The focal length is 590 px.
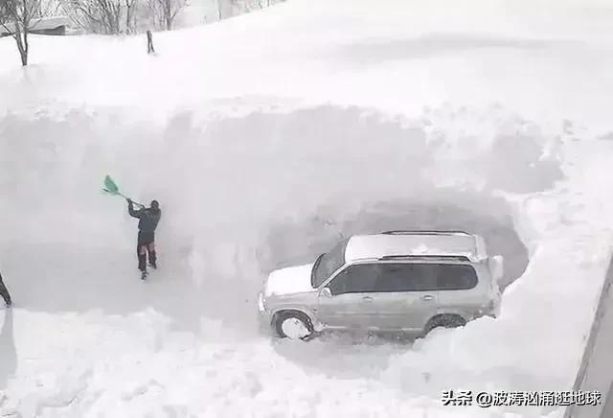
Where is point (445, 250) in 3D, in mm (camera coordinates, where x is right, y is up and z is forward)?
(2001, -598, 8531)

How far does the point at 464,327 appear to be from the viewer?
26.5 ft

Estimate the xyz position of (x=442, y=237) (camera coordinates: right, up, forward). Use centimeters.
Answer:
(205, -43, 897)

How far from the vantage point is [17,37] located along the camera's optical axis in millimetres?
17047

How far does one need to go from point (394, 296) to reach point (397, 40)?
8.50m

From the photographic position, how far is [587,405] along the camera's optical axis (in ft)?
16.1

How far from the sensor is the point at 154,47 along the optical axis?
1711 centimetres

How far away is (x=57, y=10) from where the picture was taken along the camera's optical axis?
36438mm

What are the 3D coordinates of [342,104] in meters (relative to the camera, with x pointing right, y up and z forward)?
(0.70, 2.04, 11.66)

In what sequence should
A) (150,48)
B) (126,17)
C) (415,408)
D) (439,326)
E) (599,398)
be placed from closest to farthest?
(599,398) < (415,408) < (439,326) < (150,48) < (126,17)

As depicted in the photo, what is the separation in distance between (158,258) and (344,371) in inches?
176

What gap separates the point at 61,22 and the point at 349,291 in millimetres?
26991

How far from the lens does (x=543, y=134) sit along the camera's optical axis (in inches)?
422

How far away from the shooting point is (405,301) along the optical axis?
8461 mm

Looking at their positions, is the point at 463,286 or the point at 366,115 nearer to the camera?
the point at 463,286

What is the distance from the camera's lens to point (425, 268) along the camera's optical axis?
27.7 ft

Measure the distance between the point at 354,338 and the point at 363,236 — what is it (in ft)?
5.13

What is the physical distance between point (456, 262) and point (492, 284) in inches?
23.9

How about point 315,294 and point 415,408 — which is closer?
point 415,408

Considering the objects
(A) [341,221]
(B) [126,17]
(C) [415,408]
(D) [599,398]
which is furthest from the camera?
(B) [126,17]

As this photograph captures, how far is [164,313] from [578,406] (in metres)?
6.54

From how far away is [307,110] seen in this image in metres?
11.6
